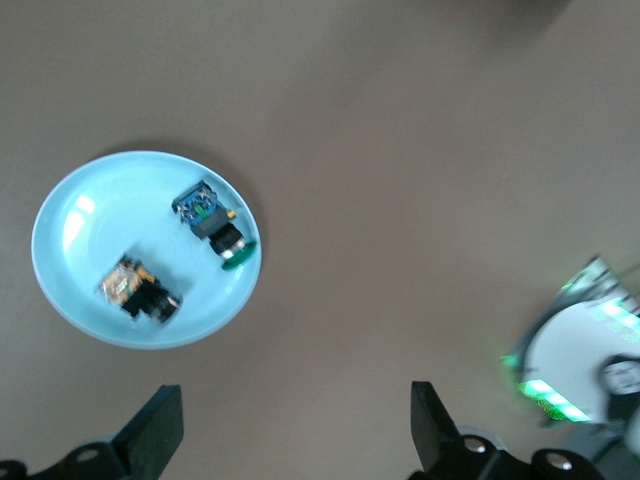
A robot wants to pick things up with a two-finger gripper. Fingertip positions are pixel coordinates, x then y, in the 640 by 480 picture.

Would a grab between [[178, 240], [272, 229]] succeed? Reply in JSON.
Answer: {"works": true}

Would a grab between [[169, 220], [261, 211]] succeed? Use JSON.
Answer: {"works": true}

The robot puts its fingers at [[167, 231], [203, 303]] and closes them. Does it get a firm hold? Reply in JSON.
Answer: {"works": false, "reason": "misses"}

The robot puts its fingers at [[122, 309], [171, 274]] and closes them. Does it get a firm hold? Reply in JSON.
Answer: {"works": true}

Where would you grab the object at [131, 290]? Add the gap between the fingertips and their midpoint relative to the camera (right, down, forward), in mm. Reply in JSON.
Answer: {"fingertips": [[125, 314], [163, 265]], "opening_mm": 61, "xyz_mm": [-166, 43, 359]}

